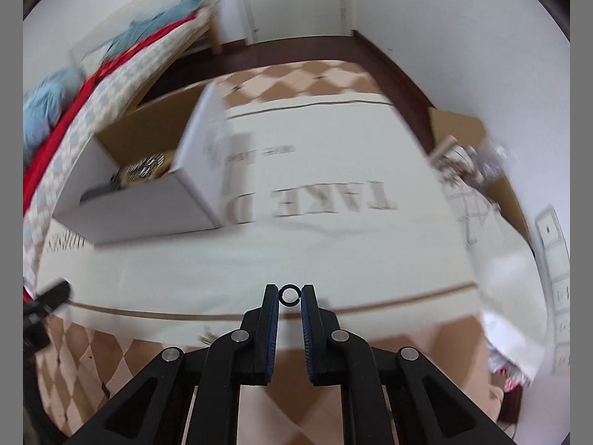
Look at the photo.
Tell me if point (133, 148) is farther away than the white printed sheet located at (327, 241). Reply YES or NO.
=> YES
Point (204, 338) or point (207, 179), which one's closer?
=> point (204, 338)
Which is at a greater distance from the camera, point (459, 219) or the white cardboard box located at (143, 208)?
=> point (459, 219)
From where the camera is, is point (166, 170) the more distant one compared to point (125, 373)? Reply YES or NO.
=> YES
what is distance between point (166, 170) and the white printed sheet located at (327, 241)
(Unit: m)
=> approximately 0.189 m
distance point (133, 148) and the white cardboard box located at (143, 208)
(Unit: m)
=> approximately 0.144 m
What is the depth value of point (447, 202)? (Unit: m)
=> approximately 0.172 m
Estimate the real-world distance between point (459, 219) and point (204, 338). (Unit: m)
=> approximately 0.527 m
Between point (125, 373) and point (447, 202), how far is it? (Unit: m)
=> approximately 0.322 m
